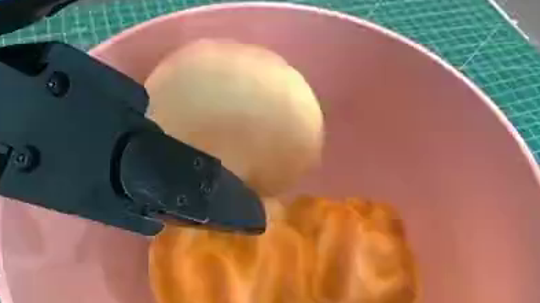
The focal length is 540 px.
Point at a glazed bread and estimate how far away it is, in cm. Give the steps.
Location: (327, 273)
Edges: (153, 292), (411, 254)
Size in the image = √((411 - 153)² + (292 - 254)²) = 261 px
True size ≈ 10.0 cm
Depth = focal length · true size / size in the image = 540 · 10.0 / 261 = 20.7 cm
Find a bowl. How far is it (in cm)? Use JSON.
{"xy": [419, 141], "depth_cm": 25.5}
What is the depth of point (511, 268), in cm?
19.6
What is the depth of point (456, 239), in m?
0.226
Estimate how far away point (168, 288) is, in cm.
19.2
